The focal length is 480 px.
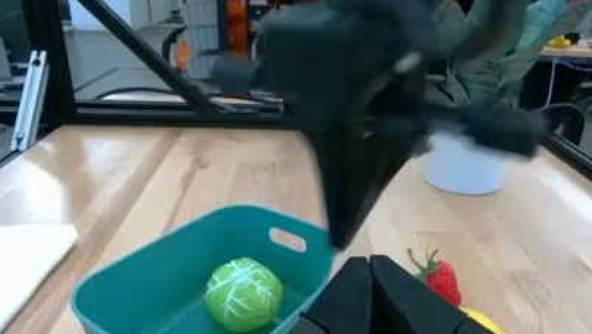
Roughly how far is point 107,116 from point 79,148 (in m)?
0.109

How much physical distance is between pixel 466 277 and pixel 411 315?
1.163ft

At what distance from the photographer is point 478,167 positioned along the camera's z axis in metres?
0.534

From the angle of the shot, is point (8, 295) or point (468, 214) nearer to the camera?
point (8, 295)

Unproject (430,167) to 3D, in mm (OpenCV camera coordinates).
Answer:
(163, 1, 567)

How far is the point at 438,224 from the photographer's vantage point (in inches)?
18.76

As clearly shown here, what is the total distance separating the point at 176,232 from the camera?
1.121ft

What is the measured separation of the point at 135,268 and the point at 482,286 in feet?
0.895

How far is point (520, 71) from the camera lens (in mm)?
504

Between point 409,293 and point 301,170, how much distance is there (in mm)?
524

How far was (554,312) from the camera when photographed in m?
0.354

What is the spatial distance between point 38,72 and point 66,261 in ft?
1.346

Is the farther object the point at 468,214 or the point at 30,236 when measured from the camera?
the point at 468,214

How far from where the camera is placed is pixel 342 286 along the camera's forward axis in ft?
0.278

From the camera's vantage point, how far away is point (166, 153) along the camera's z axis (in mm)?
656

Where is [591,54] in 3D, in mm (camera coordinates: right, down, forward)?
(1426, -541, 2237)

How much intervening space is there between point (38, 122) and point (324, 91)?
660 mm

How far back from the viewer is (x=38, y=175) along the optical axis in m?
0.581

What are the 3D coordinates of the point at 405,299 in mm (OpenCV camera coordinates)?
(19, 23, 78)

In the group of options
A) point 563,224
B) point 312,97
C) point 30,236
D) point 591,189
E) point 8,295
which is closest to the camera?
point 312,97

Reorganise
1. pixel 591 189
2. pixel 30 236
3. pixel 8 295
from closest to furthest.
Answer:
1. pixel 8 295
2. pixel 30 236
3. pixel 591 189

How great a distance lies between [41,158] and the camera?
63.1 centimetres

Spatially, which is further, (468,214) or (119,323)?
(468,214)
